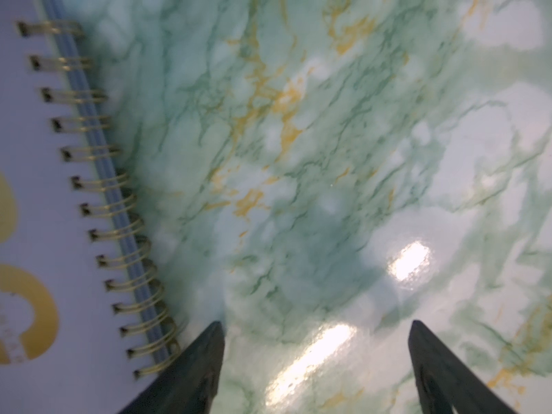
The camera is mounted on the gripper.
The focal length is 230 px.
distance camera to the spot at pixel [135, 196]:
9.8cm.
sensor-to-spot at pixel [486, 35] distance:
7.6cm.
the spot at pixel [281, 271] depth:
9.8cm.
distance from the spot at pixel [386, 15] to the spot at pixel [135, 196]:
11.4cm.
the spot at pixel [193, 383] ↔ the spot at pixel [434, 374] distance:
7.7cm.
